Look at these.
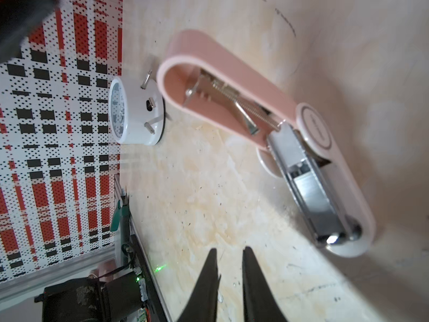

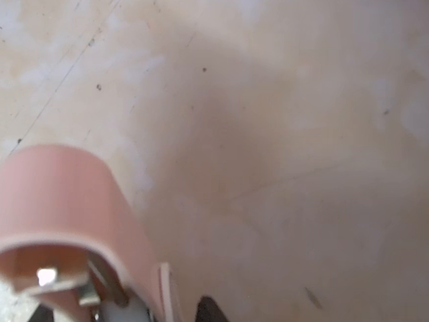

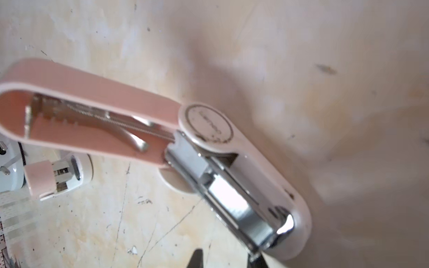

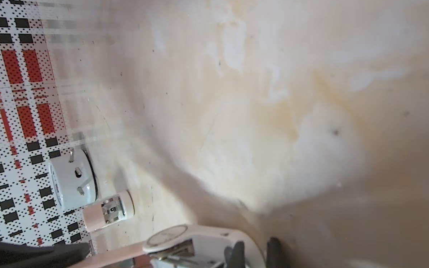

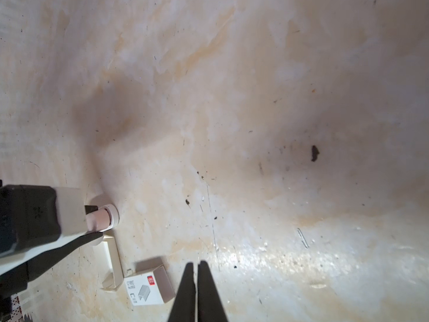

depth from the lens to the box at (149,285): 0.191 m
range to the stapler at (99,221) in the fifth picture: 0.205 m
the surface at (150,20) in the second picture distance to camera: 0.112 m
